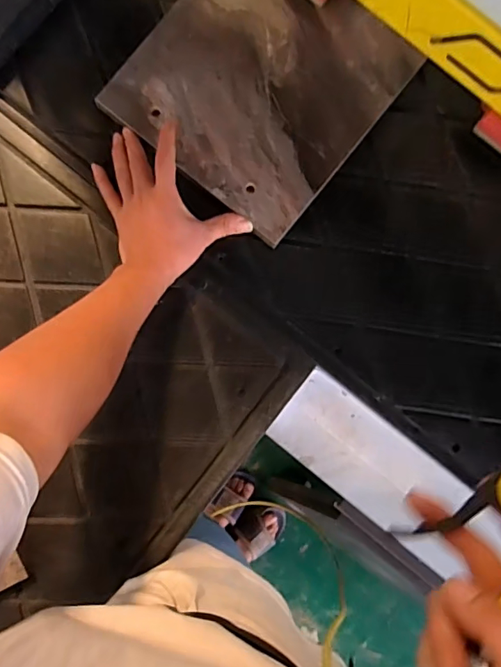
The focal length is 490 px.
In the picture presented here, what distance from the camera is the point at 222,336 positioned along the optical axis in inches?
22.68

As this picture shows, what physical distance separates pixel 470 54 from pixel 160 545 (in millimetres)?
529

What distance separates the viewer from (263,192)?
58.1 centimetres

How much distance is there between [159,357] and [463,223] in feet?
1.296

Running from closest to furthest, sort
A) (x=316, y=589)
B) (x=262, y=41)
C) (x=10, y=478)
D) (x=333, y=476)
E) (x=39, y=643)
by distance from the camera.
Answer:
(x=39, y=643), (x=10, y=478), (x=262, y=41), (x=333, y=476), (x=316, y=589)

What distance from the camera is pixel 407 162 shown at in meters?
0.617

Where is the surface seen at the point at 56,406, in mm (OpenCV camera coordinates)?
(-144, 55, 349)

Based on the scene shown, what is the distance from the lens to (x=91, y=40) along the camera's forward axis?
0.609 metres

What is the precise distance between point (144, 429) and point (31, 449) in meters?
0.227

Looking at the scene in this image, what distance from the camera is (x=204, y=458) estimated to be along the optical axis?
55.2 centimetres

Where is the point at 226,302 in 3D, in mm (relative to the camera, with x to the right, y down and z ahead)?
(-29, -35, 583)

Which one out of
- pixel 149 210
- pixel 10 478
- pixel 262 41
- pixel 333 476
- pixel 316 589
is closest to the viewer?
pixel 10 478

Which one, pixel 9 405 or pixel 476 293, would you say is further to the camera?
pixel 476 293

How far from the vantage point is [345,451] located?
0.627 meters

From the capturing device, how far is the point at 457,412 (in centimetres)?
59.2

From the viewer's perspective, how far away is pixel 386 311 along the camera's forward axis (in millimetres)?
609

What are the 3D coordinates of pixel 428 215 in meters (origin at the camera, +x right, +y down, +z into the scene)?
(0.212, -0.139, 0.612)

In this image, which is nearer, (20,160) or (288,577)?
(20,160)

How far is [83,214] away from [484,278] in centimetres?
48.2

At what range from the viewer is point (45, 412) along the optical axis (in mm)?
341

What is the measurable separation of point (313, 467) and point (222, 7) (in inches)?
23.93

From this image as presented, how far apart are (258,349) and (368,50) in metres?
0.375

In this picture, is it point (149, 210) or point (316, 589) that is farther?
point (316, 589)
